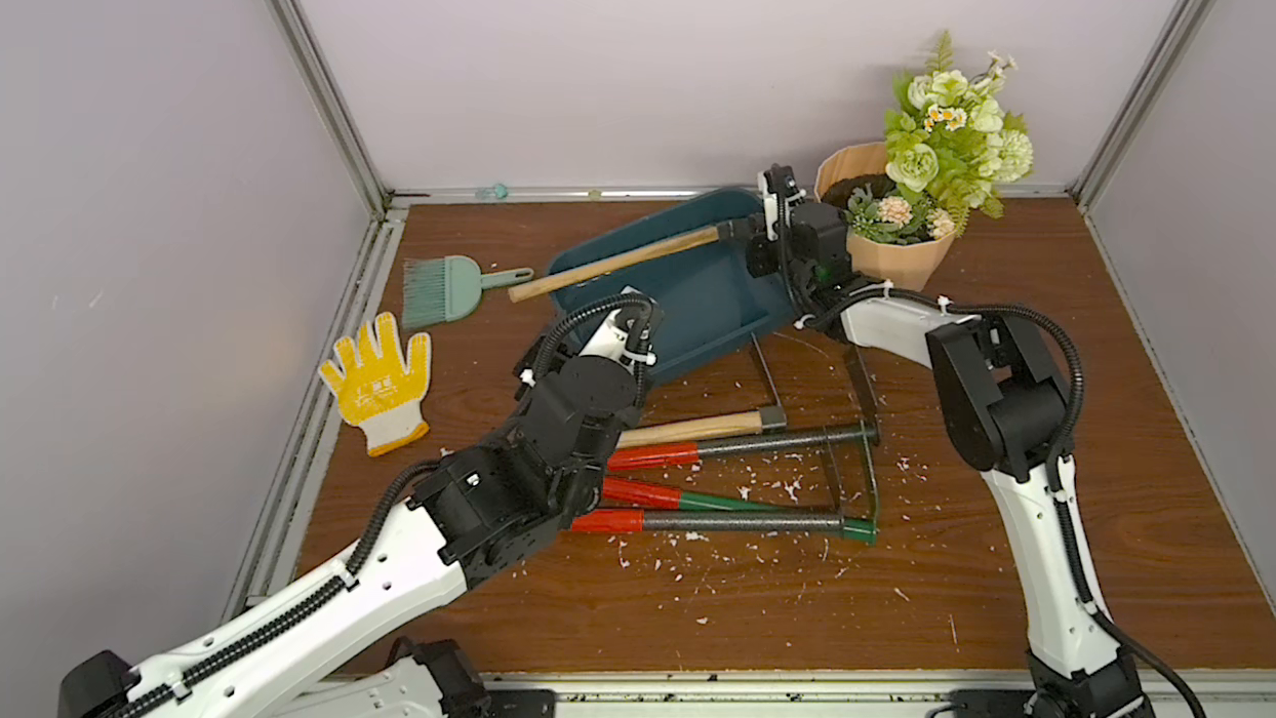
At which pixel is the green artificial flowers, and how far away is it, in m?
(953, 155), 0.897 m
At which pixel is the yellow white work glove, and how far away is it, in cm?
(382, 393), 100.4 cm
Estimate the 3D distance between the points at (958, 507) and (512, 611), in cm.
53.9
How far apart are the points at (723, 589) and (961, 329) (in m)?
0.418
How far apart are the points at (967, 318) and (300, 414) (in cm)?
89.7
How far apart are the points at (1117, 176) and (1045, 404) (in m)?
0.739
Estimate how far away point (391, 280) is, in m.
1.134
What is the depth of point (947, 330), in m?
0.646
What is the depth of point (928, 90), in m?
0.908
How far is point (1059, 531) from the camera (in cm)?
63.3
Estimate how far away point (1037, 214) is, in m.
1.270
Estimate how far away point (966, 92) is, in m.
0.883
